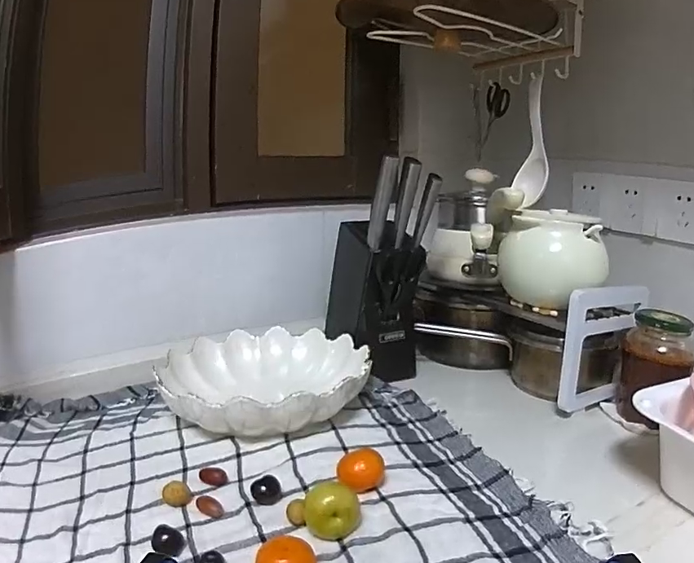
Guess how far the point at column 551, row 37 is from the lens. 64.4 centimeters
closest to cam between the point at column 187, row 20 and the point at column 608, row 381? the point at column 608, row 381
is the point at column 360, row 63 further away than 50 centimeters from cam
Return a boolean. true
